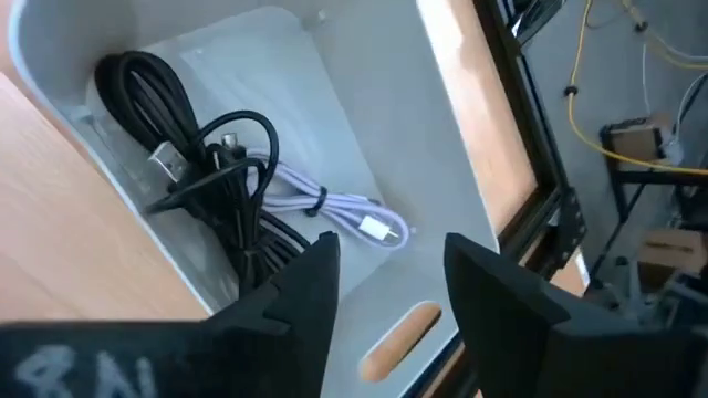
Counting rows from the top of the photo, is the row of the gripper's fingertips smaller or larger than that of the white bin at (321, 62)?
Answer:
larger
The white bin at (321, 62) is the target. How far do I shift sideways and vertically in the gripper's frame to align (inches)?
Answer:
left 1.1 inches; up 2.2 inches
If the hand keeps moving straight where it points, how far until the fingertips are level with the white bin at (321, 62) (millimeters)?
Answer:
about 124 millimeters
